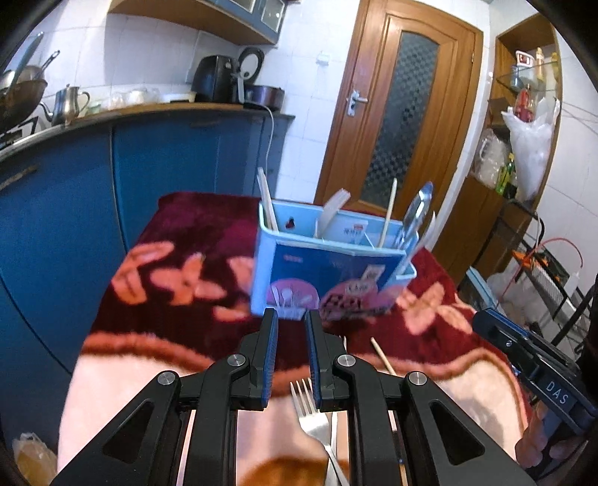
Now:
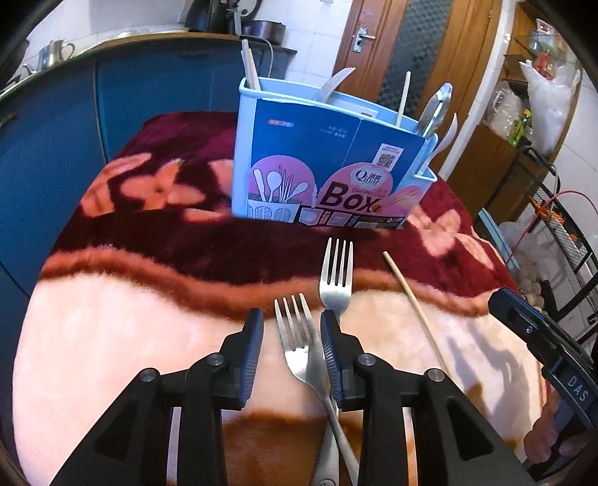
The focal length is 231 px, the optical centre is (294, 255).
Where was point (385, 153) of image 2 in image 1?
[371, 270]
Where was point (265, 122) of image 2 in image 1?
[282, 259]
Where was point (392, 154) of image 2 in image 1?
[376, 270]
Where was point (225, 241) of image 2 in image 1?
hidden
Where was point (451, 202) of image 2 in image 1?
[436, 275]
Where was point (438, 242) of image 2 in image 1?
[419, 321]
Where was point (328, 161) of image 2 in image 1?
[327, 280]
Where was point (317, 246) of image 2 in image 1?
hidden
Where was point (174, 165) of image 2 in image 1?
[197, 261]
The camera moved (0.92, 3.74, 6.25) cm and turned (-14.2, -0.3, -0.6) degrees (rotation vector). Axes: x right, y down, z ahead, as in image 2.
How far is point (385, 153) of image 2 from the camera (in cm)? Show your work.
Same point in image 1: (371, 270)
Lens distortion: too large to triangulate
Depth by eye ≈ 14.6 cm
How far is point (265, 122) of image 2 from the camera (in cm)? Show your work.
Same point in image 1: (282, 259)
Lens distortion: too large to triangulate
Depth by eye ≈ 12.6 cm
